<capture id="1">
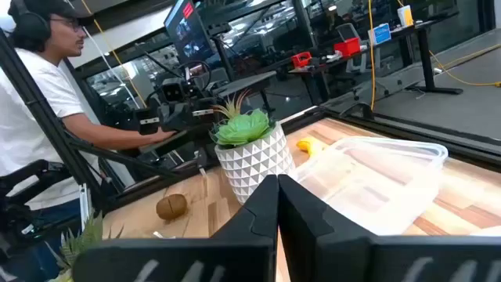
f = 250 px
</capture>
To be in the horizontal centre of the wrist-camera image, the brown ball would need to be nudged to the right.
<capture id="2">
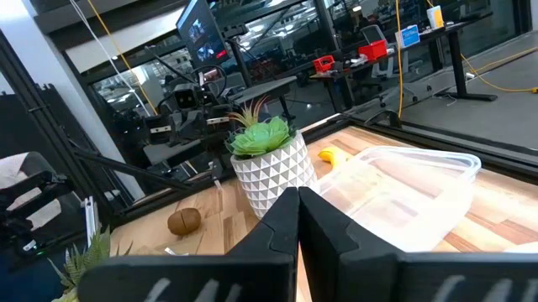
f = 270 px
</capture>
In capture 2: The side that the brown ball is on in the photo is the left.
